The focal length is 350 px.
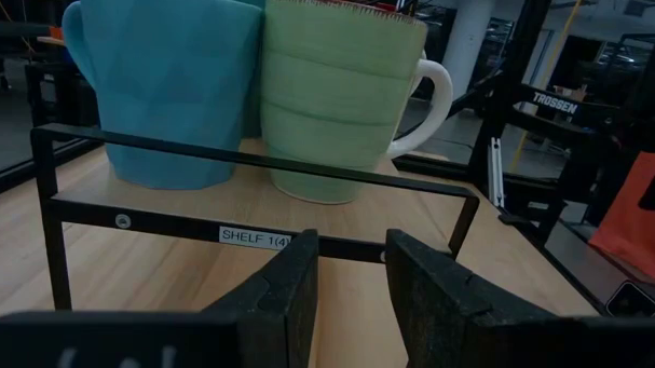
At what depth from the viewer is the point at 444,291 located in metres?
0.066

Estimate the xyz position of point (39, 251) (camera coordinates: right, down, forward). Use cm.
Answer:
(-27.3, 6.4, 32.5)

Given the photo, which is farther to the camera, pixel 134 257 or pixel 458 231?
pixel 134 257

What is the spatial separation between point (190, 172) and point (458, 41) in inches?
208.31

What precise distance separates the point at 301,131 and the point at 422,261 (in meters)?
0.118

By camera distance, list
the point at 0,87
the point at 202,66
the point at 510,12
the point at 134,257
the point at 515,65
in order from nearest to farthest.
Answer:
the point at 202,66 < the point at 134,257 < the point at 515,65 < the point at 0,87 < the point at 510,12

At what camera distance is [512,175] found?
2.675 feet

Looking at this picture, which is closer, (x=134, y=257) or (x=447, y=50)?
(x=134, y=257)

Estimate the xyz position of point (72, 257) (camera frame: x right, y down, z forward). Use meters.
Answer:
(-0.239, 0.069, 0.322)

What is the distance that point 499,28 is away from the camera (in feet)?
15.212

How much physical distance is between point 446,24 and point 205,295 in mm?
5200

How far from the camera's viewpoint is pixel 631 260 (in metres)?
2.313

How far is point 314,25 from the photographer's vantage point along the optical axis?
0.523ft

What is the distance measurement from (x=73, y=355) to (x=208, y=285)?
313 mm

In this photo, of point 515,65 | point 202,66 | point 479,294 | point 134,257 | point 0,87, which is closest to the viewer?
point 479,294

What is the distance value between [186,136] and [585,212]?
3.209 m

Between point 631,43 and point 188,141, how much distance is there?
237.39 inches

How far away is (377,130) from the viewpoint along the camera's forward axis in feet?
0.615

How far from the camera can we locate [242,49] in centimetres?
17.4

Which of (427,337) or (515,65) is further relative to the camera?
(515,65)

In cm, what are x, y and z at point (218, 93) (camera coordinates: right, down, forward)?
(-5.5, -4.6, 17.6)

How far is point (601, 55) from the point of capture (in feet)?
15.285

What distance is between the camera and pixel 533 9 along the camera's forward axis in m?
0.690
